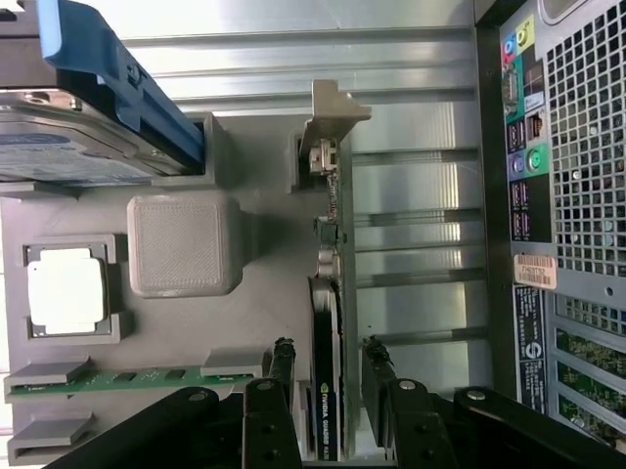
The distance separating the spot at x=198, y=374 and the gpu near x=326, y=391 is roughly 9.4 centimeters.
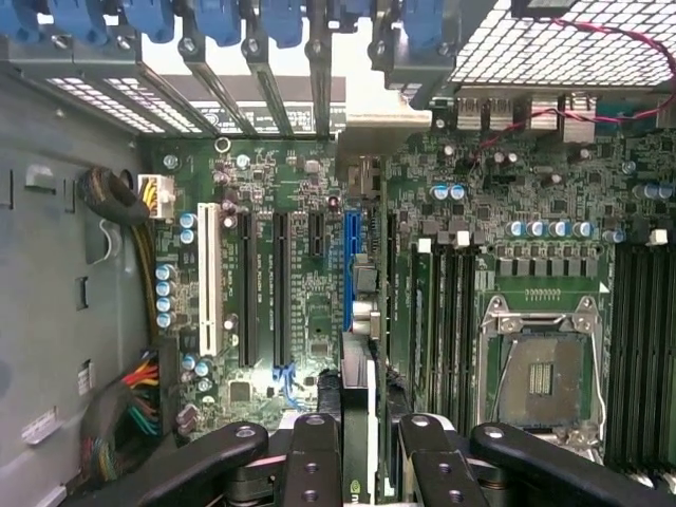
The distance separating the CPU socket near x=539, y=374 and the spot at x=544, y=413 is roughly 2.4 centimeters.
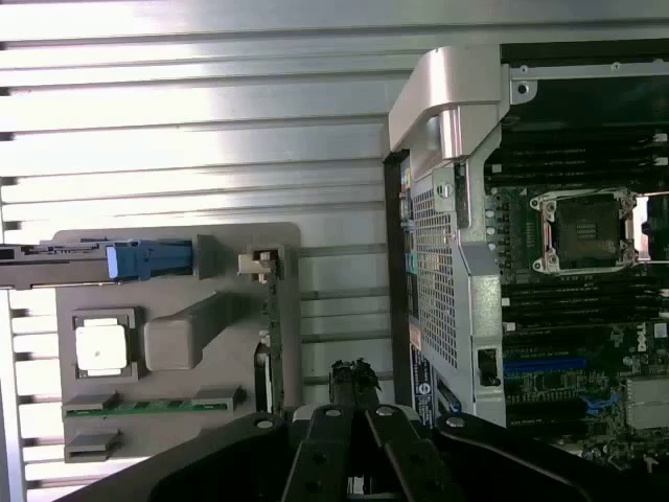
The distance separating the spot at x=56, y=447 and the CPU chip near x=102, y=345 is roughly 12.9 centimeters.
